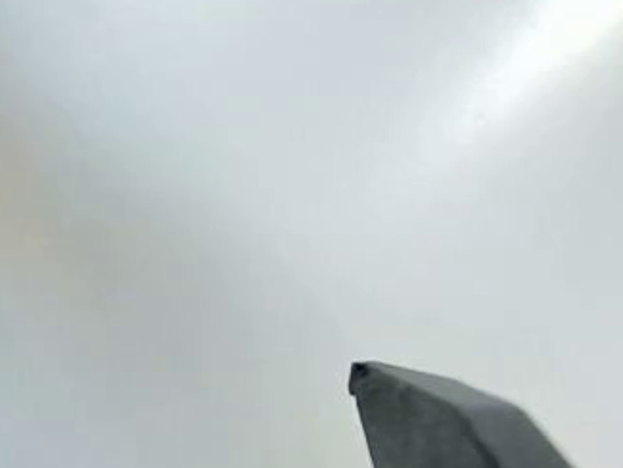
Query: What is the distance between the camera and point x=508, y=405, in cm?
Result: 7.4 cm
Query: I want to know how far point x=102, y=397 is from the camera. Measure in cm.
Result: 11.0 cm
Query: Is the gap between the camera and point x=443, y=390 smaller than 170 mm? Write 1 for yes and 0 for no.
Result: 1
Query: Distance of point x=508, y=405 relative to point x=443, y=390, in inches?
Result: 0.3 in
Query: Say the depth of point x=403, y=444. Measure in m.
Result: 0.085 m
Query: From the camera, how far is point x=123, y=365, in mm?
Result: 117 mm
